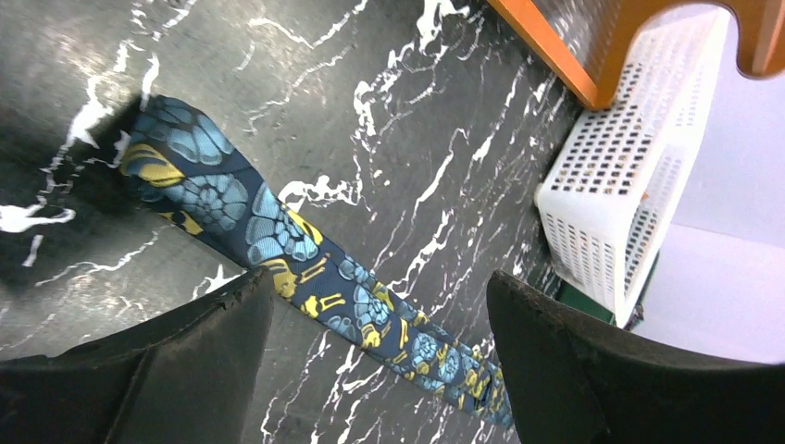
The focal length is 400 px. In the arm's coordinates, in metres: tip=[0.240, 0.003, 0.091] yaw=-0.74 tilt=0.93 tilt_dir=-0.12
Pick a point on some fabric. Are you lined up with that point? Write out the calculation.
Fabric: pixel (194, 179)
Where the gripper would land, going straight down: (286, 230)
Gap right in the image ~ -0.042 m
Gap up in the image ~ 0.035 m
Image right, in the arm's axes = (cos(yaw), sin(yaw)) = (cos(-0.74), sin(-0.74)) = (0.738, -0.674)
Image up, in the arm's axes = (-sin(yaw), cos(yaw)) = (0.674, 0.738)
Move = gap right * image right + gap up * image up = -0.042 * (0.738, -0.674) + 0.035 * (0.674, 0.738) = (-0.007, 0.054) m
Goal = tip + move = (0.240, 0.003) + (-0.007, 0.054) = (0.233, 0.057) m
Length of the move = sqrt((-0.007)**2 + 0.054**2) = 0.054 m
Lined up (within 0.02 m)? 0.054 >= 0.02, so no
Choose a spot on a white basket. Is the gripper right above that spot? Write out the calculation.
White basket: pixel (612, 189)
Where the gripper would land, going straight down: (286, 230)
Gap right in the image ~ 0.320 m
Gap up in the image ~ -0.040 m, ignoring height (the point only appears above the landing spot because of the viewpoint)
Image right, in the arm's axes = (cos(yaw), sin(yaw)) = (cos(-0.74), sin(-0.74)) = (0.738, -0.674)
Image up, in the arm's axes = (-sin(yaw), cos(yaw)) = (0.674, 0.738)
Move = gap right * image right + gap up * image up = 0.320 * (0.738, -0.674) + (-0.040) * (0.674, 0.738) = (0.209, -0.245) m
Goal = tip + move = (0.240, 0.003) + (0.209, -0.245) = (0.449, -0.242) m
Length of the move = sqrt(0.209**2 + (-0.245)**2) = 0.322 m
Lined up (within 0.02 m)? 0.322 >= 0.02, so no
